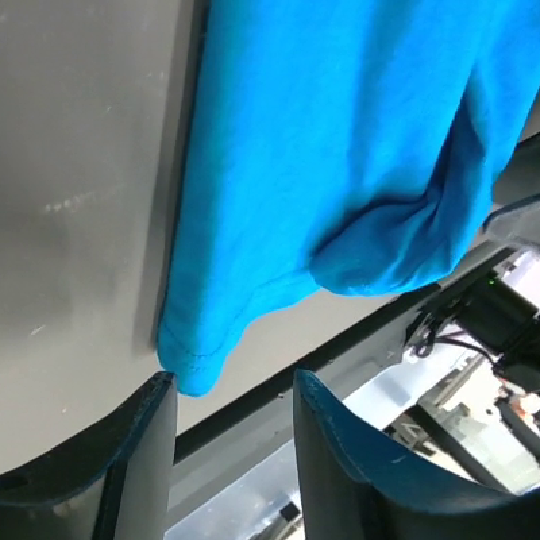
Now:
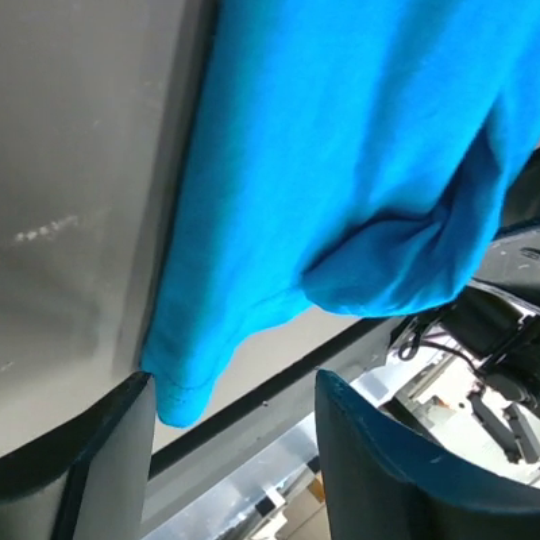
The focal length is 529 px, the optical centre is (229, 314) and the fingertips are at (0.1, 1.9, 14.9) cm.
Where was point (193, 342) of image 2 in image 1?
[202, 309]
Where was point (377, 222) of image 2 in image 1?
[374, 207]
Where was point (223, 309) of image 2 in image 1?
[229, 278]
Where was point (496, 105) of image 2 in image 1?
[472, 90]
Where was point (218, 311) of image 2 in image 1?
[224, 279]
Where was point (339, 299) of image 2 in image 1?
[345, 281]
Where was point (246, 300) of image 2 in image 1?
[252, 279]
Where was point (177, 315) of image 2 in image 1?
[187, 284]
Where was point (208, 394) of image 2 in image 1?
[220, 366]
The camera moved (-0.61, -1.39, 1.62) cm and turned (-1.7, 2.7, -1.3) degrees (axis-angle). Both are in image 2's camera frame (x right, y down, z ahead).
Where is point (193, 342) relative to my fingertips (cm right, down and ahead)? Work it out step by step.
Same point in image 1: (202, 309)
Lens distortion: small
With the camera's turn undone = (202, 309) rotated by (1.7, -2.7, 1.3) degrees = (177, 292)
Parallax in y = 292 - 342 = -50 px
Pixels from centre = 292 - 314 = -22 px
Depth = (focal length * move down - pixels from centre * move ahead) / parallax = (529 * (-1.39) - (-22) * 1.62) / (-50) = (-735.31 - (-35.64)) / (-50) = -699.67 / (-50) = 14.0 cm
Right of the camera = (x - centre x) * depth / focal length = (193 - 229) * 14.0 / 529 = -1.0 cm
Down from the camera = (y - centre y) * depth / focal length = (342 - 314) * 14.0 / 529 = 0.7 cm
From the fingertips = (right, down, depth) - fingertips = (-1.0, 0.7, 14.0) - (0.1, 1.9, 14.9) = (-1.1, -1.2, -0.9) cm
Is that point where the fingertips would close? maybe
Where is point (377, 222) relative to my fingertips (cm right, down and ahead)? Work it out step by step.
Same point in image 1: (374, 207)
Lens distortion: small
With the camera's turn undone = (374, 207) rotated by (1.7, -2.7, 1.3) degrees = (351, 195)
Parallax in y = 195 - 222 = -27 px
Pixels from centre = 195 - 314 = -119 px
Depth = (focal length * move down - pixels from centre * move ahead) / parallax = (529 * (-1.39) - (-119) * 1.62) / (-27) = (-735.31 - (-192.78)) / (-27) = -542.53 / (-27) = 20.1 cm
Right of the camera = (x - centre x) * depth / focal length = (377 - 229) * 20.1 / 529 = 5.6 cm
Down from the camera = (y - centre y) * depth / focal length = (222 - 314) * 20.1 / 529 = -3.5 cm
From the fingertips = (right, down, depth) - fingertips = (5.6, -3.5, 20.1) - (0.1, 1.9, 14.9) = (5.5, -5.4, 5.2) cm
Is that point where the fingertips would close? no
